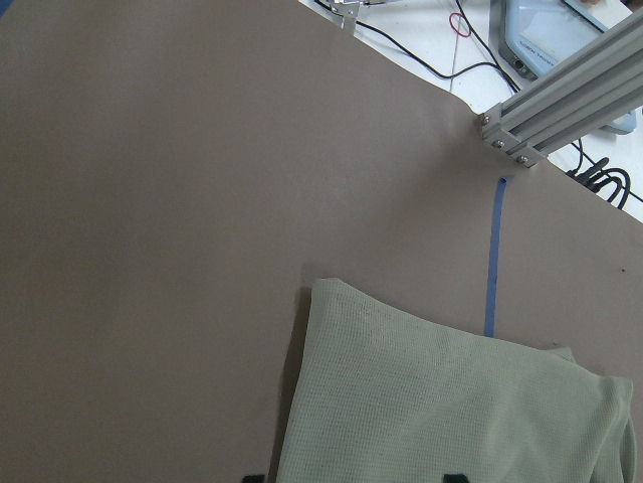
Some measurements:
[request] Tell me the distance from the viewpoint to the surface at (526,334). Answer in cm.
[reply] 40.0cm.
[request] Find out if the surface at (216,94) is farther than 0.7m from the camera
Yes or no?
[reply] No.
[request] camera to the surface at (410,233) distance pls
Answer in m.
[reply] 0.372m.
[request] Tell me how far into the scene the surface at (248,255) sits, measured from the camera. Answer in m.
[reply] 0.301m.
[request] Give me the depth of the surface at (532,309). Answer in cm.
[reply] 41.4cm.
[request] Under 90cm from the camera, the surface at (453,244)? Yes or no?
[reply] Yes.
